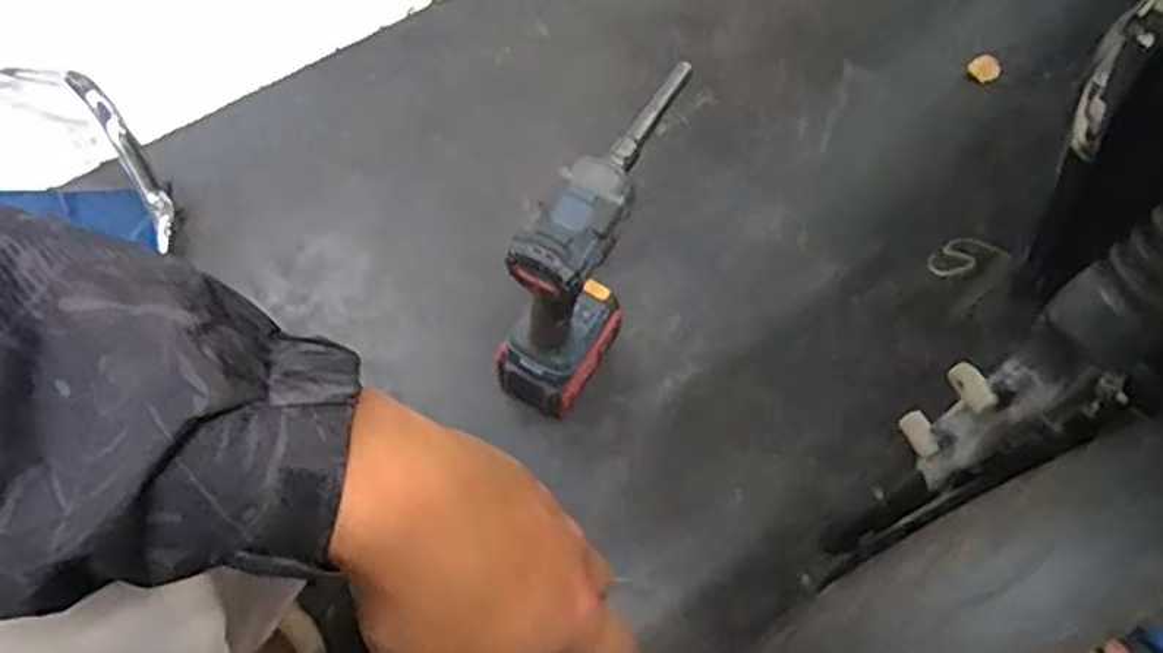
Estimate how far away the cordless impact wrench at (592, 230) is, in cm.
78.1
